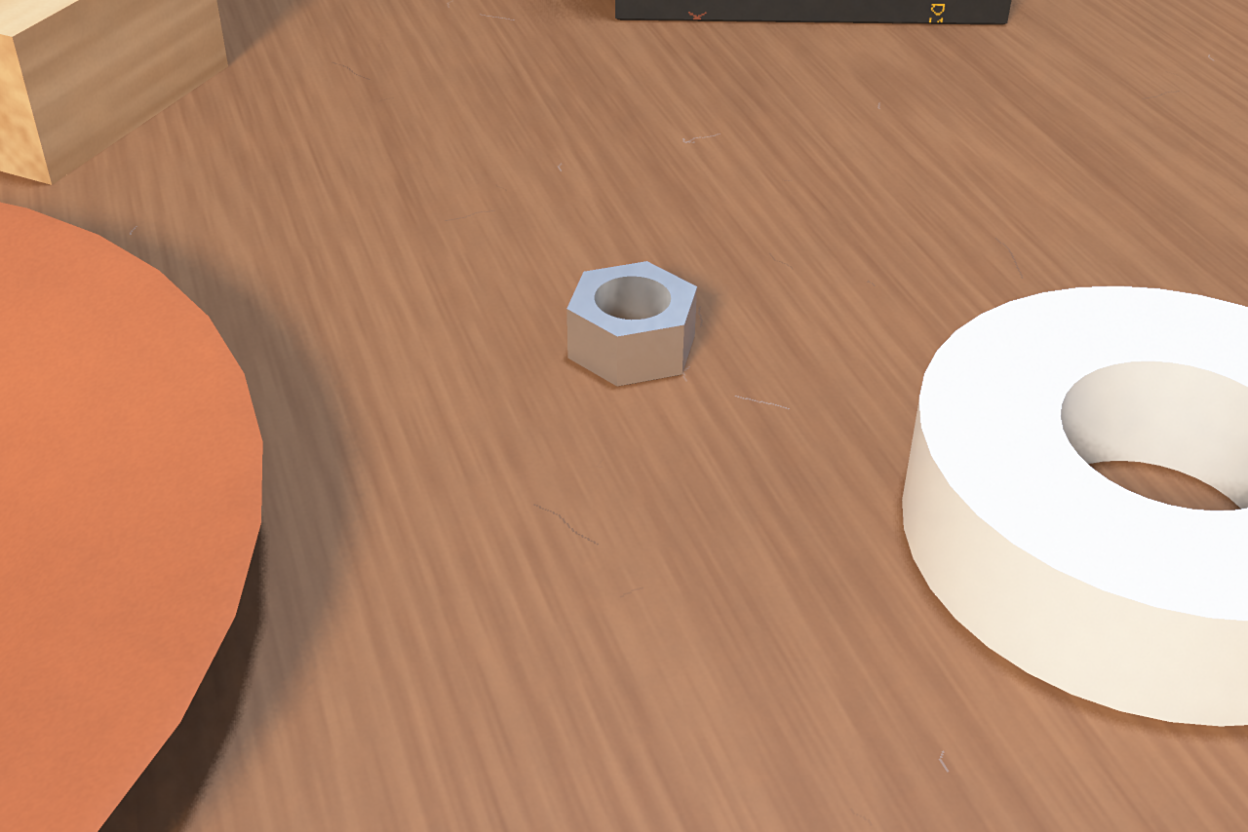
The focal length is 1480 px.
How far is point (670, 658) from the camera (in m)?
0.194
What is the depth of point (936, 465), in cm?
19.6
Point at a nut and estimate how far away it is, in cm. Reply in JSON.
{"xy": [632, 340], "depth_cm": 23.4}
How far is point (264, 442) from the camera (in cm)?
22.8
